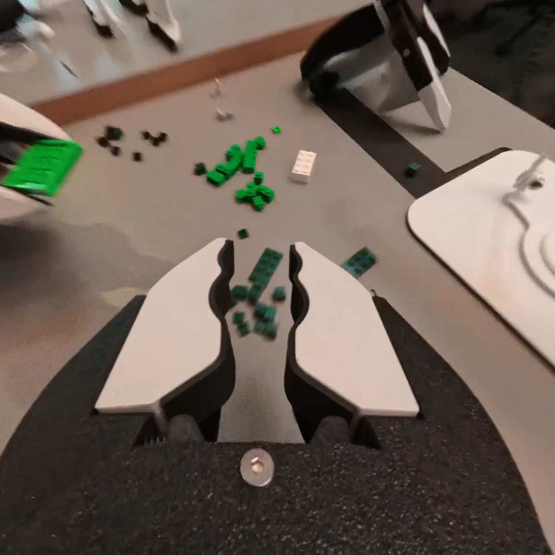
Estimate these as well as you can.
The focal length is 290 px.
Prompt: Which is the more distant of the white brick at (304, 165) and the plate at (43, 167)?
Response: the white brick

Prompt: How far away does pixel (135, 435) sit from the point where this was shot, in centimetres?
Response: 6 cm

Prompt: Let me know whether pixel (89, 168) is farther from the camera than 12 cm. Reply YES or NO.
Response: YES

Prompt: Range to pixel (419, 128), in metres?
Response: 0.32 m

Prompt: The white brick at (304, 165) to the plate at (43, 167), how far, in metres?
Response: 0.20 m

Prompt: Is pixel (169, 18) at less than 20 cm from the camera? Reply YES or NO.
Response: NO

